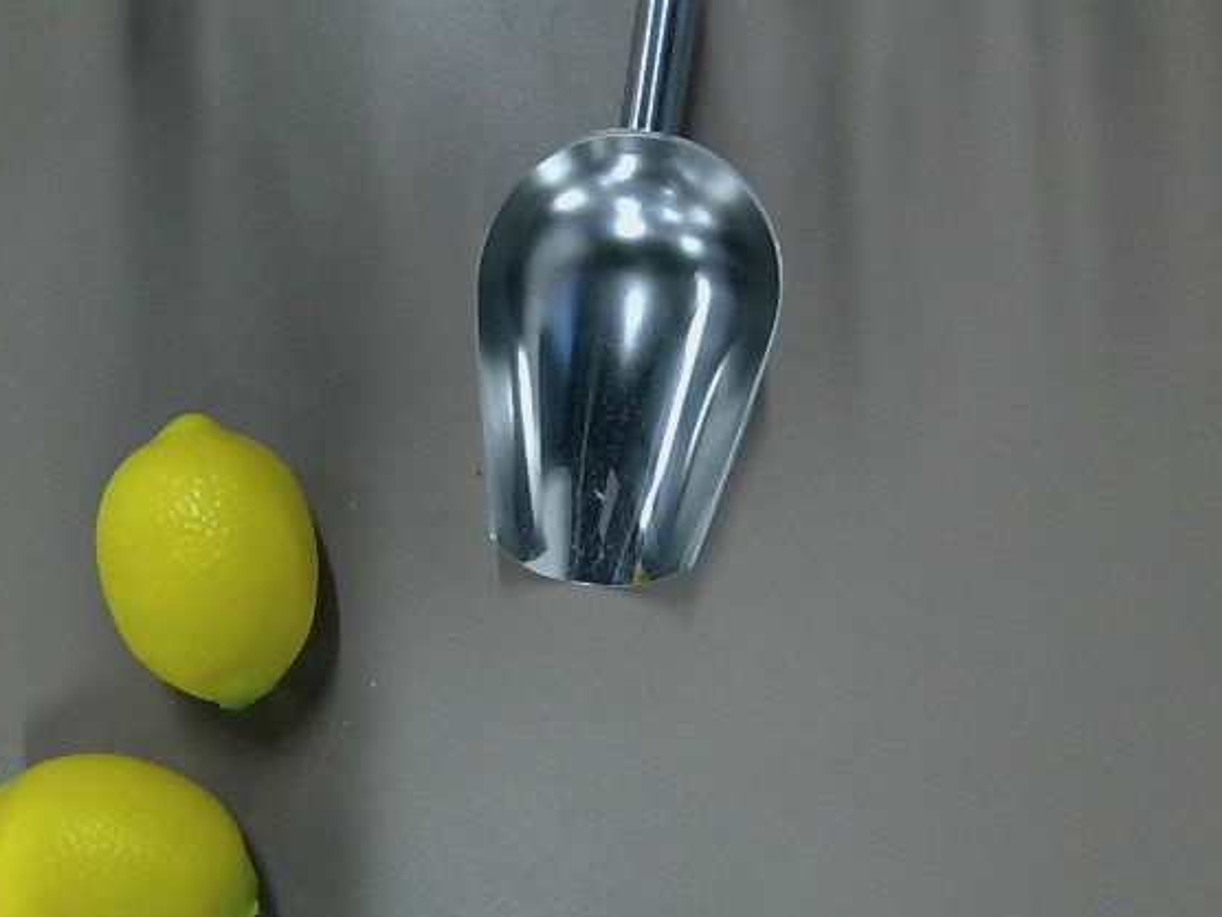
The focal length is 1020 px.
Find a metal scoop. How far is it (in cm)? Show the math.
Location: (631, 258)
Endpoints: (629, 71), (629, 583)
Span in pixels = 583 − 71 = 512 px
Real span ≈ 16.8 cm
Depth = focal length × real span ÷ span in pixels = 1020 × 16.8 ÷ 512 = 33.5 cm
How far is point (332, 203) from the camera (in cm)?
36.1
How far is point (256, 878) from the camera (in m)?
0.34
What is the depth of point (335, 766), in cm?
36.6
